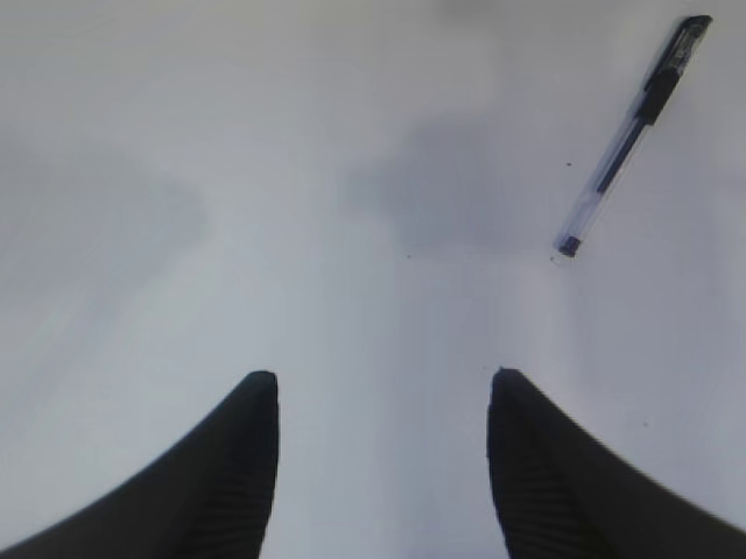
Aligning the claw with the black cap near [680, 52] in the gripper's own frame takes 159 millimeters to the right and 65 millimeters up.
For the fingertips to be even with the black cap near [680, 52], the arm must advance 226 millimeters.
